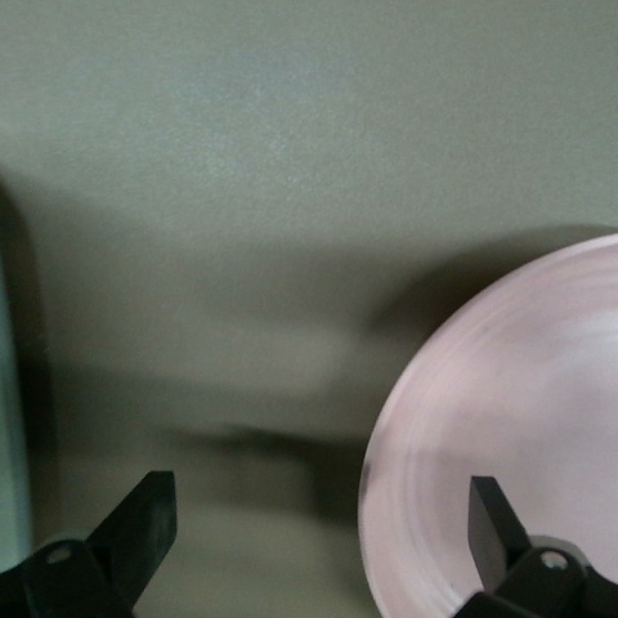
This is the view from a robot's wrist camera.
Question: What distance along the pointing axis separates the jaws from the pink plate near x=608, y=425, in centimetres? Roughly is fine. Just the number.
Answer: 3

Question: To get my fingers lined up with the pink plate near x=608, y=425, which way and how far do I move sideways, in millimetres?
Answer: 107 to the right

